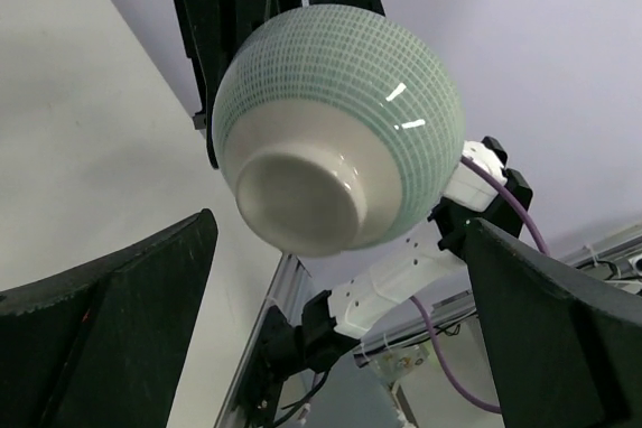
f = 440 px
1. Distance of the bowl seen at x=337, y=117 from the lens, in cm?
14.9 cm.
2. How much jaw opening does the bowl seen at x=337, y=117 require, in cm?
10.0 cm.
